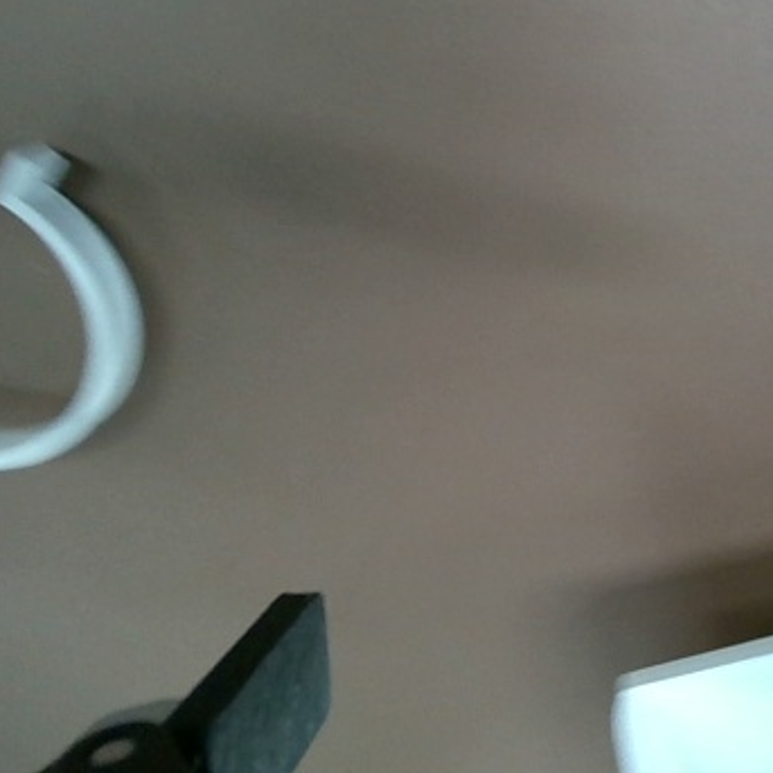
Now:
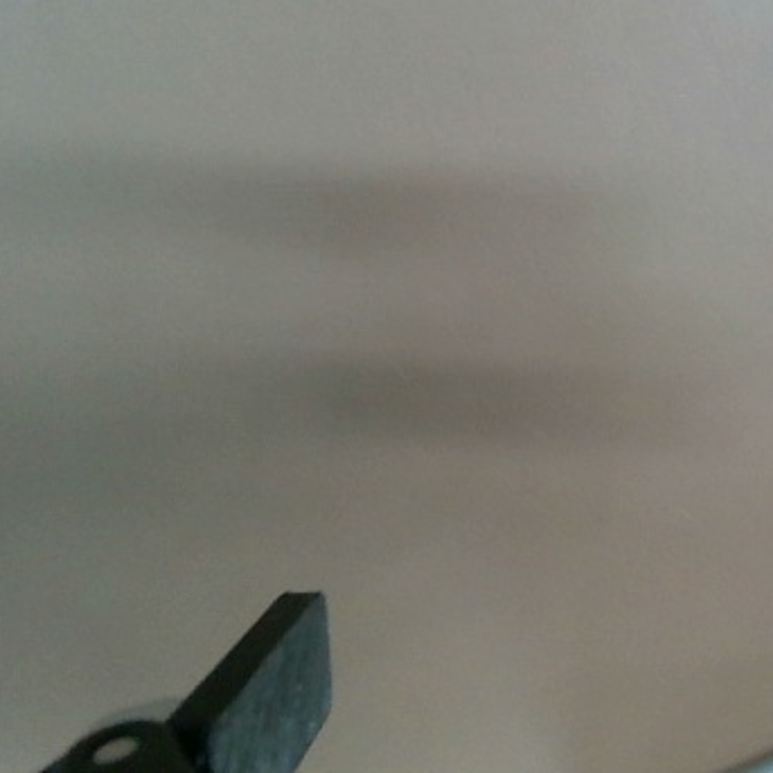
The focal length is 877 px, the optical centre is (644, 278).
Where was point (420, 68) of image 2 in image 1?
[713, 219]
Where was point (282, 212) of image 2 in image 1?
[573, 305]
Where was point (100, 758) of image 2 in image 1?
on the gripper
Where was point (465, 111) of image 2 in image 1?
[739, 258]
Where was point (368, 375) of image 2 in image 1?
[605, 436]
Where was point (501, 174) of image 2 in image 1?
[753, 310]
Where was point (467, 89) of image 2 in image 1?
[745, 241]
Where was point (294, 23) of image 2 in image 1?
[623, 165]
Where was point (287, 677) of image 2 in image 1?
on the gripper
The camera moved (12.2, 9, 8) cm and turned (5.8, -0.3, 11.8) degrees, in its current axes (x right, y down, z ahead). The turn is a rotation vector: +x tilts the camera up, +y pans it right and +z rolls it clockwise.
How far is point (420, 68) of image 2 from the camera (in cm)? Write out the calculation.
Same point in image 1: (713, 219)
Lens distortion: small
Corrected for the turn = (713, 219) rotated by (-5.8, 0.3, -11.8) degrees = (713, 294)
Shift in x = 713 - 420 = 293 px
Pixels from centre = 713 - 644 = 69 px
Depth = (focal length * move right - pixels from centre * move ahead) / shift = (877 * 12.2 - 69 * 8) / 293 = (10699.4 - 552) / 293 = 10147.4 / 293 = 34.6 cm
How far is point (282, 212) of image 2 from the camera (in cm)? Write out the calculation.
Same point in image 1: (573, 305)
Lens distortion: small
Corrected for the turn = (573, 305) rotated by (-5.8, 0.3, -11.8) degrees = (593, 407)
Shift in x = 593 - 282 = 311 px
Pixels from centre = 593 - 644 = -51 px
Depth = (focal length * move right - pixels from centre * move ahead) / shift = (877 * 12.2 - (-51) * 8) / 311 = (10699.4 - (-408)) / 311 = 11107.4 / 311 = 35.7 cm
